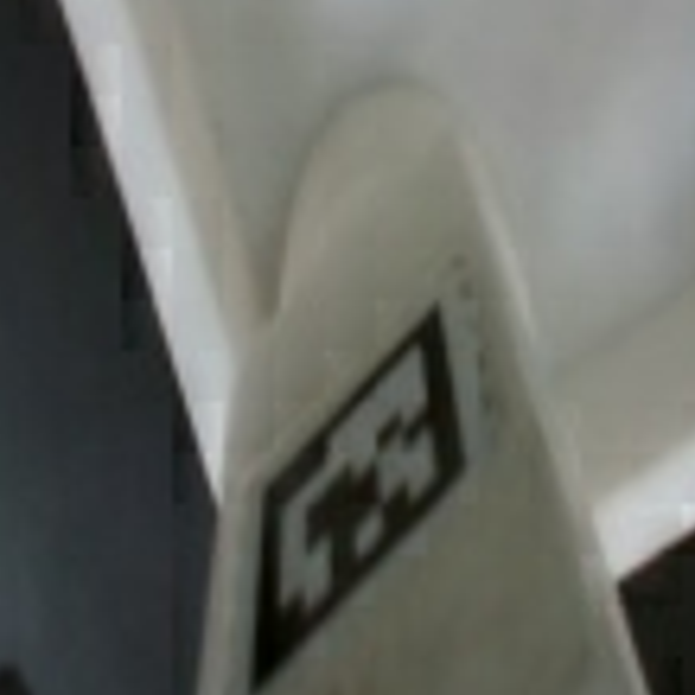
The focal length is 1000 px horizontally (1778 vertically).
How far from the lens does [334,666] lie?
7.5 centimetres

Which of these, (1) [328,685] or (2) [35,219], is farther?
(2) [35,219]

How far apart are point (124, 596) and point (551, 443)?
0.338ft

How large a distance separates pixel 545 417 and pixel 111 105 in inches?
2.39

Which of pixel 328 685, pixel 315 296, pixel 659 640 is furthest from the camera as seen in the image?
pixel 659 640

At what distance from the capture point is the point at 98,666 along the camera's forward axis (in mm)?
165

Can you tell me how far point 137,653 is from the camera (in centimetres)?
16.5

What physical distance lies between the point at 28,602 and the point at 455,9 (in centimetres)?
8.5

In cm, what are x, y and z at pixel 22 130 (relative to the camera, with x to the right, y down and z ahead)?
(-4.7, -1.8, 14.6)

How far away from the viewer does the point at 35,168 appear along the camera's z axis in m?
0.148

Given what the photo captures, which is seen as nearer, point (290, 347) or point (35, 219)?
point (290, 347)

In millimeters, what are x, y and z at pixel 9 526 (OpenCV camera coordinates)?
(-52, 15, 159)

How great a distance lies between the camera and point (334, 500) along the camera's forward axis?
88mm

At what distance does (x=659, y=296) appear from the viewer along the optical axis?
151 millimetres

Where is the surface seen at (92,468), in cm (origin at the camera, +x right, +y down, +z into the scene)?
(-3.9, 1.0, 15.8)

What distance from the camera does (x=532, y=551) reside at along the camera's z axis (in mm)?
67

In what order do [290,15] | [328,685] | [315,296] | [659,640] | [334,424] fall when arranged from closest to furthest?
1. [328,685]
2. [334,424]
3. [315,296]
4. [290,15]
5. [659,640]

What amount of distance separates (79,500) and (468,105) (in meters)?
0.069

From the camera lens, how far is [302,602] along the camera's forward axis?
0.083 m

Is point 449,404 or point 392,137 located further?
point 392,137

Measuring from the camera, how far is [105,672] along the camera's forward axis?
0.542 ft
